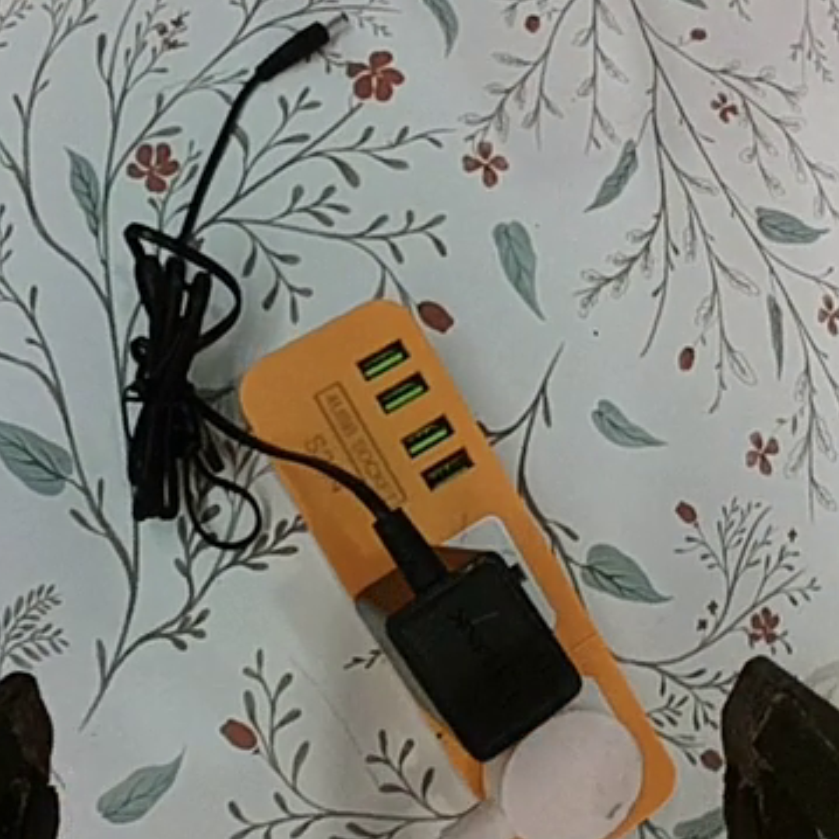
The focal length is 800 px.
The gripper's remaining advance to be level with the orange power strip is 4.1in.
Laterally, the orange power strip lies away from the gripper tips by 0.2in to the left.
